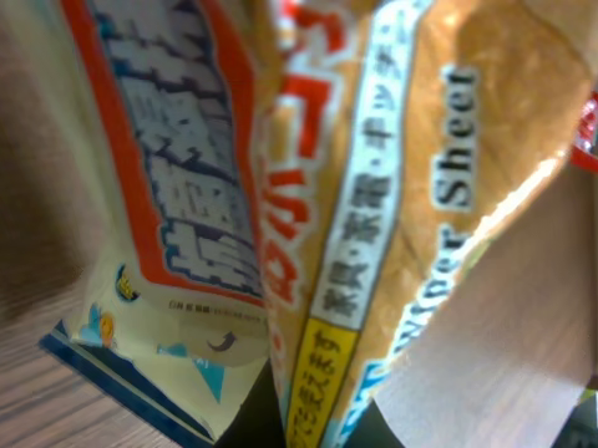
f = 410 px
Looking at this photo, what's the depth of the point at (568, 212), in centimeters?
Answer:
around 50cm
For this image, determine the depth of the point at (592, 189). Give it in centimeters.
Answer:
around 56cm
Range to the point at (18, 314), in centimeters?
Answer:
around 15cm
Checking: how far is the point at (61, 122) from my camera right now, in centimeters?
Answer:
around 16cm
What is the depth value of the point at (132, 355), in centimeters?
Answer:
around 14cm
which one is more distant the point at (528, 392) or the point at (143, 368)
Answer:
the point at (528, 392)
